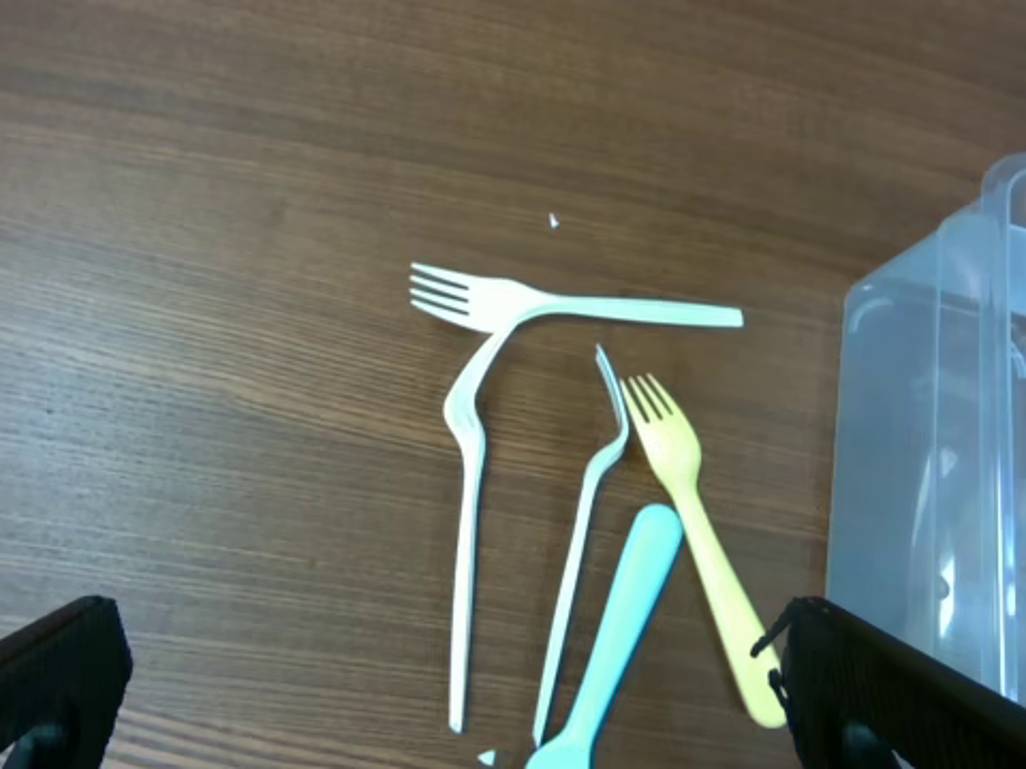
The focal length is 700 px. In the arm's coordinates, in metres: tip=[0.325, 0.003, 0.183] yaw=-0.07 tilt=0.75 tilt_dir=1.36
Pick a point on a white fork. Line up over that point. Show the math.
White fork: at (479, 302)
Going straight down, the gripper lands at: (390, 600)
Error right in the picture ≈ 0.037 m
Error up in the picture ≈ 0.134 m
Picture right, in the arm's axes = (cos(yaw), sin(yaw)) = (cos(-0.07), sin(-0.07)) = (0.998, -0.070)
Picture up, in the arm's axes = (-sin(yaw), cos(yaw)) = (0.070, 0.998)
Move = error right × picture right + error up × picture up = 0.037 × (0.998, -0.070) + 0.134 × (0.070, 0.998) = (0.046, 0.131) m
Goal = tip + move = (0.325, 0.003) + (0.046, 0.131) = (0.371, 0.134) m
Length of the move = √(0.046² + 0.131²) = 0.139 m
Already lined up (within 0.02 m)? 0.139 ≥ 0.02, so no
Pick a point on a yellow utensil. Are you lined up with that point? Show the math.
Yellow utensil: at (667, 438)
Going straight down, the gripper lands at: (390, 600)
Error right in the picture ≈ 0.123 m
Error up in the picture ≈ 0.072 m
Picture right, in the arm's axes = (cos(yaw), sin(yaw)) = (cos(-0.07), sin(-0.07)) = (0.998, -0.070)
Picture up, in the arm's axes = (-sin(yaw), cos(yaw)) = (0.070, 0.998)
Move = error right × picture right + error up × picture up = 0.123 × (0.998, -0.070) + 0.072 × (0.070, 0.998) = (0.128, 0.063) m
Goal = tip + move = (0.325, 0.003) + (0.128, 0.063) = (0.453, 0.066) m
Length of the move = √(0.128² + 0.063²) = 0.143 m
Lined up (within 0.02 m)? 0.143 ≥ 0.02, so no
